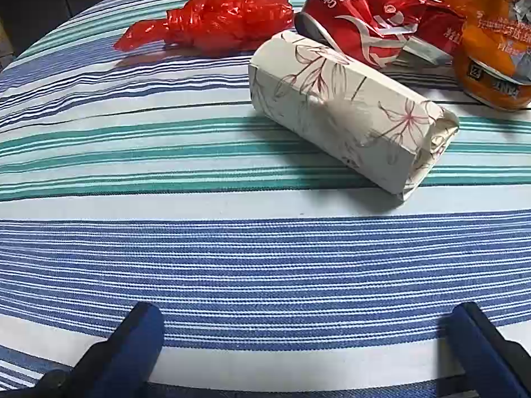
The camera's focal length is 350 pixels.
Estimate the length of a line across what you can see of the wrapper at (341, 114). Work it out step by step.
True span ≈ 3.6 cm
Endpoints: (320, 148), (371, 67)
Apparent span = √((371 − 320)² + (148 − 67)²) = 96 px
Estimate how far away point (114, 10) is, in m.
0.29
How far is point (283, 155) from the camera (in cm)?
15.8
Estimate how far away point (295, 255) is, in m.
0.13
